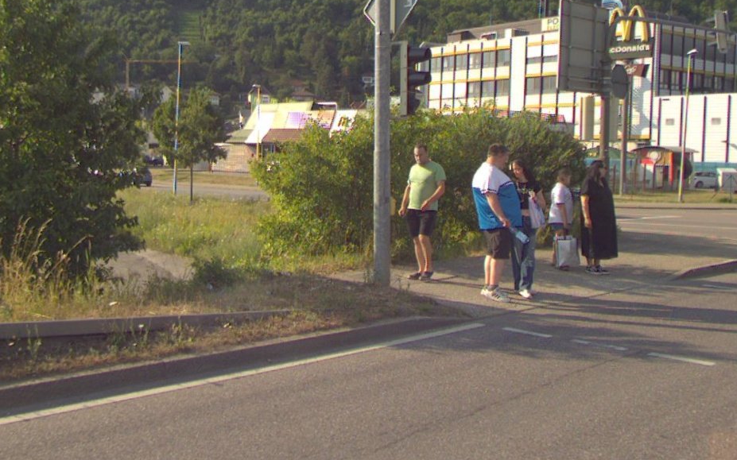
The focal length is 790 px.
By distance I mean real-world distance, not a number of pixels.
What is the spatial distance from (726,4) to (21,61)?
24505 millimetres

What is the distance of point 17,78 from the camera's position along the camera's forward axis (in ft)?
31.6

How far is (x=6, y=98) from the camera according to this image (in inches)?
344

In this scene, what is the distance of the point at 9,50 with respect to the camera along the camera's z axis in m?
8.54

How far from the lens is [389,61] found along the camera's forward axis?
9324 mm

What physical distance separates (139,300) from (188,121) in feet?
90.2

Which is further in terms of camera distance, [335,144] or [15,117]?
[335,144]

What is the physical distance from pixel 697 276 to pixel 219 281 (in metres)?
7.20

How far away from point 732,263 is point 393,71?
25.5 ft

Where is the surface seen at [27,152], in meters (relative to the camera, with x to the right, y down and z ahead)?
(-4.22, -0.91, 9.24)

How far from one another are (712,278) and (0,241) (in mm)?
9955

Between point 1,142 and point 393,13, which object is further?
point 1,142

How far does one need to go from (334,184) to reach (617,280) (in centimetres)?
415

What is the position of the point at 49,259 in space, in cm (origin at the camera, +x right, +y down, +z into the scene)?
(-381, 36, 903)

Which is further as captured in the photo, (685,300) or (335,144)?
(335,144)

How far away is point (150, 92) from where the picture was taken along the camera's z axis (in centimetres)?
979

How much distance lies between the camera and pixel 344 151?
1208cm

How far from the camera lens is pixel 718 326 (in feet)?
28.3

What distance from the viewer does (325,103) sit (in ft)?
39.9

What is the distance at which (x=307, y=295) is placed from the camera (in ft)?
27.1

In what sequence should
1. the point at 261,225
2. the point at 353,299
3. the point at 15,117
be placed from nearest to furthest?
the point at 353,299, the point at 15,117, the point at 261,225

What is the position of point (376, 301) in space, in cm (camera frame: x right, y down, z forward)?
(6, 69, 815)

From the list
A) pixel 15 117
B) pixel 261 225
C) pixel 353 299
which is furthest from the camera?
pixel 261 225
